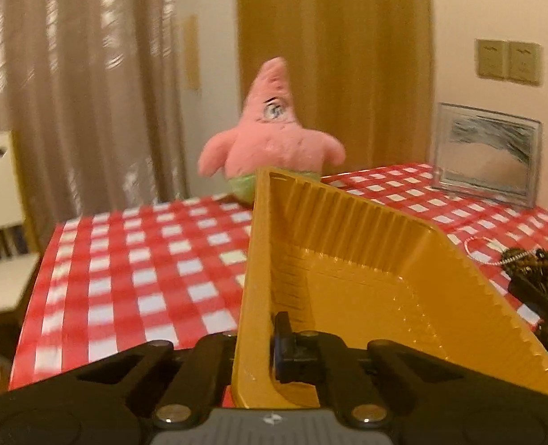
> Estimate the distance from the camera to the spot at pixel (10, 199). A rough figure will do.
101 centimetres.
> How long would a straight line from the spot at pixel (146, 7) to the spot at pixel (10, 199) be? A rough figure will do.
94 centimetres.
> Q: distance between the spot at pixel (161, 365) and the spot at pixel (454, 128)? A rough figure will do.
65 centimetres.
